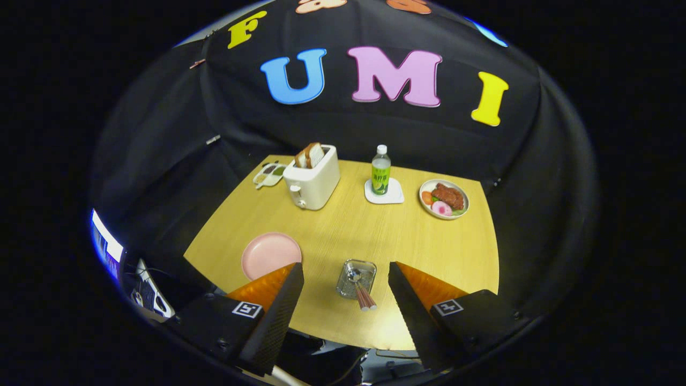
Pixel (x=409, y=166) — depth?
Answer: Somewhere near 808 mm.
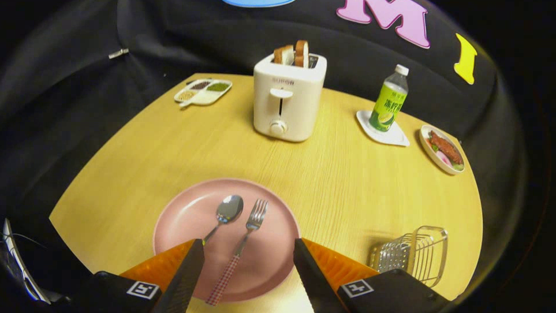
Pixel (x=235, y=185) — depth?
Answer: Somewhere near 283 mm.
